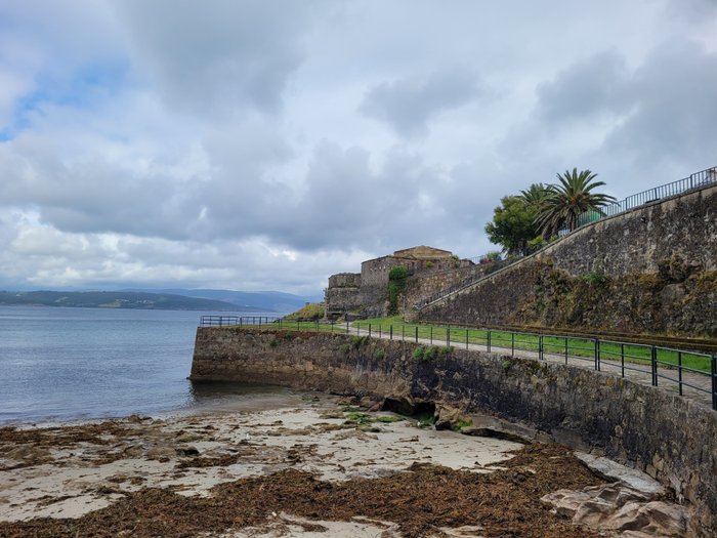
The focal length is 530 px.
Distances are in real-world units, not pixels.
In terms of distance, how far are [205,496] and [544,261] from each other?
72.2 feet

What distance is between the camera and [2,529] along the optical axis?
9.05m

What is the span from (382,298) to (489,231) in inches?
468

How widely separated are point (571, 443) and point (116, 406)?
2079cm

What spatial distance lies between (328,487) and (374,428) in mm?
6915

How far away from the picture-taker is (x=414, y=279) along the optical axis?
46.7 metres

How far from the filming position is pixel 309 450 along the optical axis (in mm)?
14891

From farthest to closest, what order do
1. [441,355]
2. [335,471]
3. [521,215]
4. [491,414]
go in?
1. [521,215]
2. [441,355]
3. [491,414]
4. [335,471]

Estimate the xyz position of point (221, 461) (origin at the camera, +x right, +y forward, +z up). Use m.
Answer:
(-3.53, 13.63, -4.97)

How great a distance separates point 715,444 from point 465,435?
9.50 meters

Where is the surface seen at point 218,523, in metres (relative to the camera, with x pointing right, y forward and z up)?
(-2.41, 9.09, -4.37)

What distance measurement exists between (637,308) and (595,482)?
12.0m

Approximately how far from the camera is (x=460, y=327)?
3222 centimetres

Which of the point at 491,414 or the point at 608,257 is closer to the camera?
the point at 491,414

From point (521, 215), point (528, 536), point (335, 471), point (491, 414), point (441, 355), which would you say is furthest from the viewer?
point (521, 215)

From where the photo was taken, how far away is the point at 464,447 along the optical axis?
1481 cm

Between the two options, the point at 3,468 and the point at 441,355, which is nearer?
the point at 3,468

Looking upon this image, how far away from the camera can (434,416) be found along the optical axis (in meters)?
18.8

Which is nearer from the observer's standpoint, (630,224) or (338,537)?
(338,537)

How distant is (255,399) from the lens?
26.9 m

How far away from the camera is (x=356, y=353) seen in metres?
27.7

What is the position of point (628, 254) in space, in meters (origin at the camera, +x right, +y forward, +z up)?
(11.22, 21.94, 0.60)

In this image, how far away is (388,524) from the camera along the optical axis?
9.13m
